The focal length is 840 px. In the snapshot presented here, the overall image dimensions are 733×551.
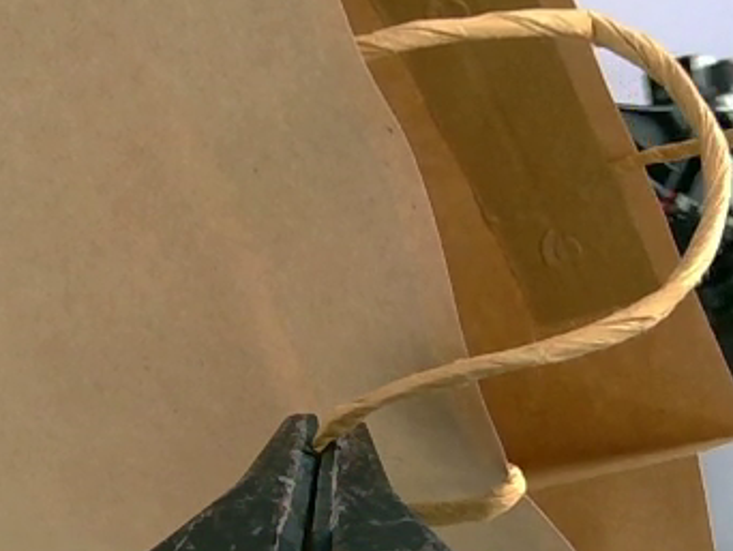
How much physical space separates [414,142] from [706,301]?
0.365 meters

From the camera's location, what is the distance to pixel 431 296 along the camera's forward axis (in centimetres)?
14.0

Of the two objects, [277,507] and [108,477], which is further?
[108,477]

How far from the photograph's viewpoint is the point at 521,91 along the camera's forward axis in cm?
23.5

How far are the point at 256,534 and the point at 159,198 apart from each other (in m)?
0.079

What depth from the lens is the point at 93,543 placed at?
21.1cm

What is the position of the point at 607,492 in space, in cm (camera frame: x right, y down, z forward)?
(7.7, 6.9, 26.4)

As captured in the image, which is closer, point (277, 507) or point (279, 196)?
point (277, 507)

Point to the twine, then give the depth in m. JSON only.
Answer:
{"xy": [354, 410], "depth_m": 0.132}

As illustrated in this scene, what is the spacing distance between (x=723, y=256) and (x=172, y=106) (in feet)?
1.620

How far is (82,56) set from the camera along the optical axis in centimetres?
14.5

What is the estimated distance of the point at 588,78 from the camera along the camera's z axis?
8.89 inches

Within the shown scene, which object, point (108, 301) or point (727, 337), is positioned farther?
point (727, 337)

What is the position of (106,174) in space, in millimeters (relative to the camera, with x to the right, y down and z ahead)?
(-47, -18, 154)

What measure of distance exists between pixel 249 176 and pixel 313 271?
0.019 m

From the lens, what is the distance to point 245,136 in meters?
0.140

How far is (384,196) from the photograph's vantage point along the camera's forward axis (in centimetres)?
13.5

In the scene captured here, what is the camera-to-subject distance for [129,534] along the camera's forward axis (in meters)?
0.201
